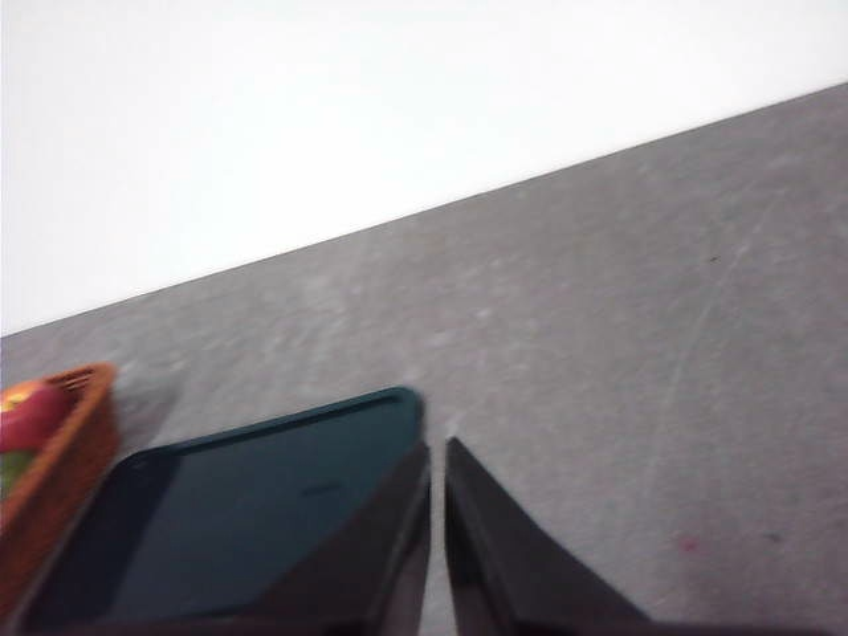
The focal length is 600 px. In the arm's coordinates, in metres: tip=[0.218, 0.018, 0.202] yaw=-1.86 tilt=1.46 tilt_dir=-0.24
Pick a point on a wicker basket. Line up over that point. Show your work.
Wicker basket: at (62, 473)
Going straight down, the gripper lands: below the image
Error right in the image ~ -0.352 m
Error up in the image ~ 0.251 m
Image right, in the arm's axes = (cos(yaw), sin(yaw)) = (cos(-1.86), sin(-1.86)) = (-0.285, -0.958)
Image up, in the arm's axes = (-sin(yaw), cos(yaw)) = (0.958, -0.285)
Move = error right * image right + error up * image up = -0.352 * (-0.285, -0.958) + 0.251 * (0.958, -0.285) = (0.341, 0.266) m
Goal = tip + move = (0.218, 0.018) + (0.341, 0.266) = (0.559, 0.284) m
Length of the move = sqrt(0.341**2 + 0.266**2) = 0.432 m
Lined up before the move (within 0.02 m)? 0.432 >= 0.02, so no
